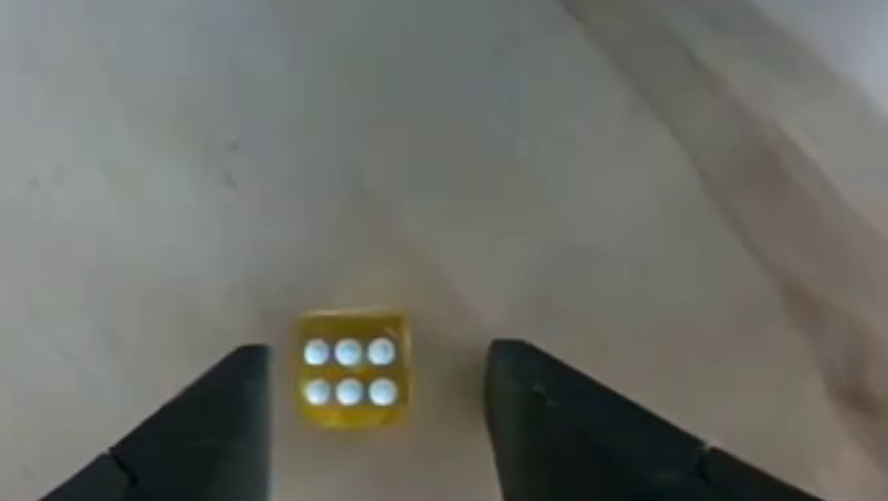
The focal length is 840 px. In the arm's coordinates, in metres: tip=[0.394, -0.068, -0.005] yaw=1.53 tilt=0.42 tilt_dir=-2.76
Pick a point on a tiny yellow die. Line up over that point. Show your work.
Tiny yellow die: at (354, 370)
Where the gripper would land: (401, 388)
Gap right in the picture ≈ -0.005 m
Gap up in the picture ≈ 0.003 m
Picture right, in the arm's axes = (cos(yaw), sin(yaw)) = (cos(1.53), sin(1.53)) = (0.041, 0.999)
Picture up, in the arm's axes = (-sin(yaw), cos(yaw)) = (-0.999, 0.041)
Move = gap right * picture right + gap up * picture up = -0.005 * (0.041, 0.999) + 0.003 * (-0.999, 0.041) = (-0.003, -0.005) m
New position = tip + move = (0.394, -0.068) + (-0.003, -0.005) = (0.391, -0.073) m
Length of the move = sqrt((-0.003)^2 + (-0.005)^2) = 0.006 m
Lined up to begin with (within 0.02 m)? 0.006 < 0.02, so yes
